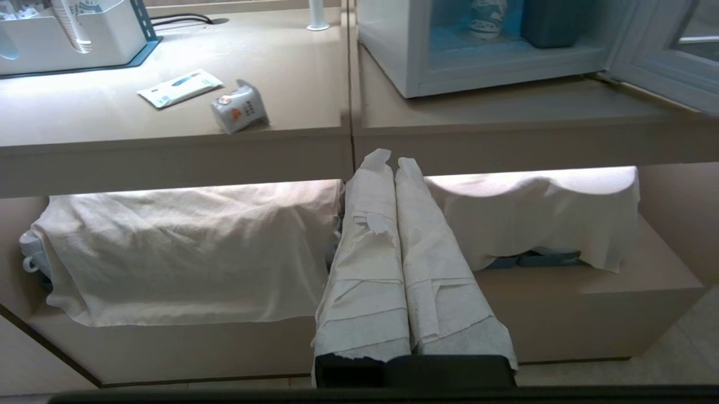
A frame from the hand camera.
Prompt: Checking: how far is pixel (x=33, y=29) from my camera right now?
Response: About 0.704 m.

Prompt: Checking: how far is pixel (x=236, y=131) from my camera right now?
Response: About 0.539 m.

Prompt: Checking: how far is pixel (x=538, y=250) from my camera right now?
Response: About 0.926 m.

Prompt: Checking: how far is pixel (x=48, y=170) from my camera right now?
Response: About 0.574 m.

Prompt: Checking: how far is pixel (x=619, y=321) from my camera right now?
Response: About 0.992 m.

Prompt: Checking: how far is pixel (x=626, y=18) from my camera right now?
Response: About 0.552 m.

